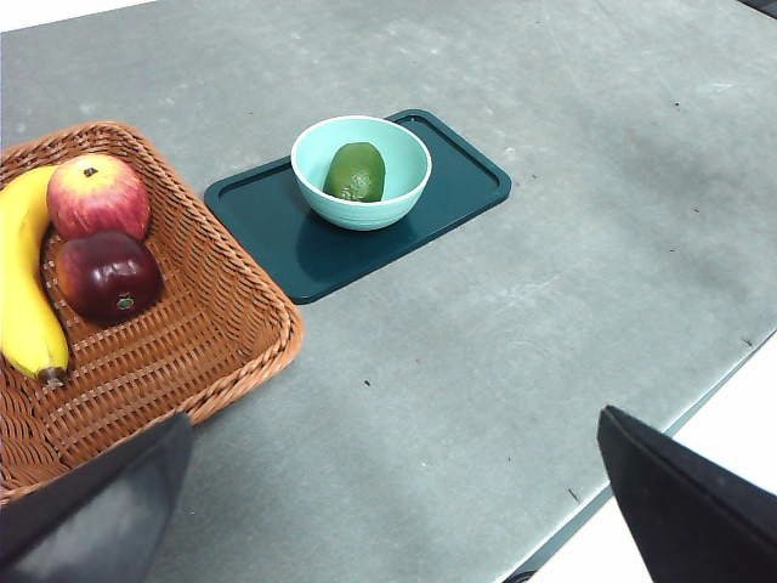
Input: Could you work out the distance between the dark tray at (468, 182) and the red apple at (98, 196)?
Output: ~32.2 cm.
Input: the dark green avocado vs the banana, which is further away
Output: The dark green avocado.
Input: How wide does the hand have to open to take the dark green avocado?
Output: ~4.9 cm.
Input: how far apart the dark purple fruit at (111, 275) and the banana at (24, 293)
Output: ~5.9 cm.
